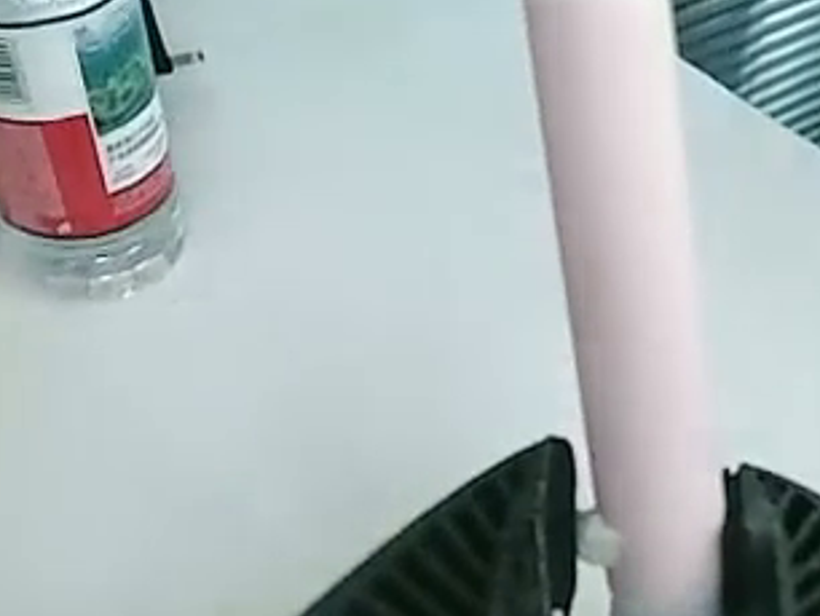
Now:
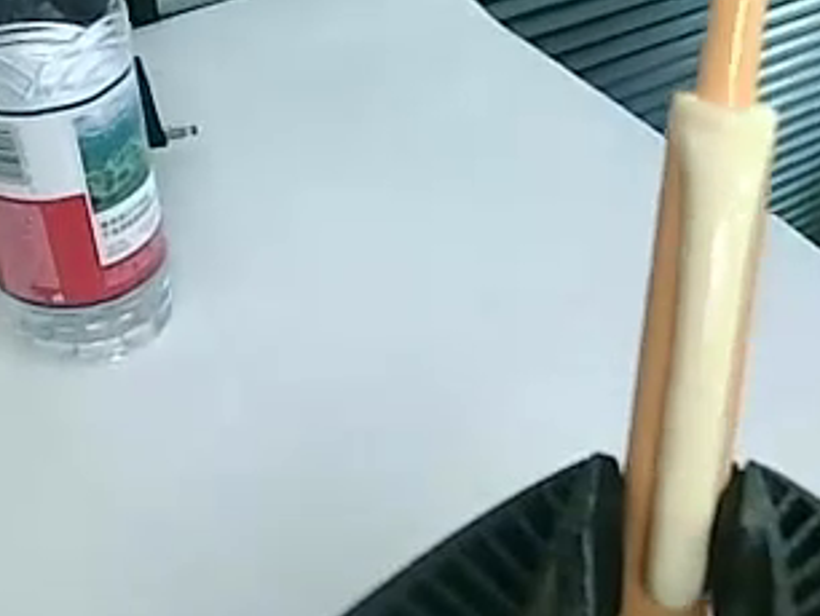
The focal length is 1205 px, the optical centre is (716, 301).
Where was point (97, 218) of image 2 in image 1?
[102, 141]
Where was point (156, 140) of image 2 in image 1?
[162, 67]
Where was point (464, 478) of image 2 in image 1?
[494, 406]
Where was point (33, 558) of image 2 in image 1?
[48, 494]
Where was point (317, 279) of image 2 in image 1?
[334, 211]
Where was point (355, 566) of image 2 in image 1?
[383, 496]
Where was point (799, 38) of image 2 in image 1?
out of view
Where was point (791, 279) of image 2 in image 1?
out of view
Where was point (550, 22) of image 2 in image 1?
out of view
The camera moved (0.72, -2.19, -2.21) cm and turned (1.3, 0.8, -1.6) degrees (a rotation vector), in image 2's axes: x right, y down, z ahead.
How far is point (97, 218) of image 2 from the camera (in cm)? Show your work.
Match in image 1: (102, 141)
Lens distortion: small
With the camera's turn undone = (102, 141) rotated by (-1.3, -0.8, 1.6) degrees = (87, 150)
Parallax in y = 150 - 218 = -68 px
Pixels from centre = 150 - 301 = -151 px
Depth = (focal length * move down - pixels from centre * move ahead) / parallax = (1205 * (-2.19) - (-151) * (-2.21)) / (-68) = (-2638.95 - 333.71) / (-68) = -2972.66 / (-68) = 43.7 cm
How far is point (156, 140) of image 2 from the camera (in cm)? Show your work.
Match in image 1: (162, 67)
Lens distortion: small
With the camera's turn undone = (162, 67) rotated by (-1.3, -0.8, 1.6) degrees = (150, 78)
Parallax in y = 78 - 140 = -62 px
Pixels from centre = 78 - 301 = -223 px
Depth = (focal length * move down - pixels from centre * move ahead) / parallax = (1205 * (-2.19) - (-223) * (-2.21)) / (-62) = (-2638.95 - 492.83) / (-62) = -3131.78 / (-62) = 50.5 cm
